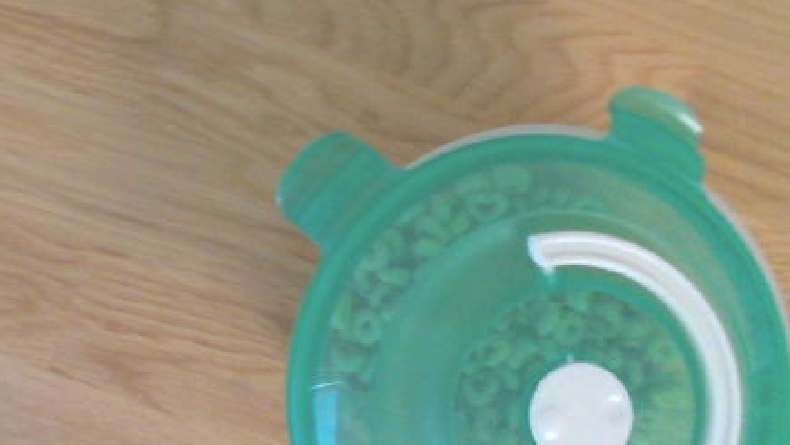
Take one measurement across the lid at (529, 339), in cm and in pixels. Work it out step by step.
Actual size ≈ 14.6 cm
Edge pixels: (293, 339), (785, 339)
Apparent size = 785 − 293 = 492 px
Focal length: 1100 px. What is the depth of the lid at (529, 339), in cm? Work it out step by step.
Distance from the camera = focal length × actual size / apparent size = 1100 × 14.6 / 492 = 32.6 cm
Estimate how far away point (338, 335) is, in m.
0.311
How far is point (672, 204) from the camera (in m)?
0.324
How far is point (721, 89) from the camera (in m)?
0.444
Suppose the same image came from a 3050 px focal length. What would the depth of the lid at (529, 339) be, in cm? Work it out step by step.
Distance from the camera = focal length × actual size / apparent size = 3050 × 14.6 / 492 = 90.5 cm
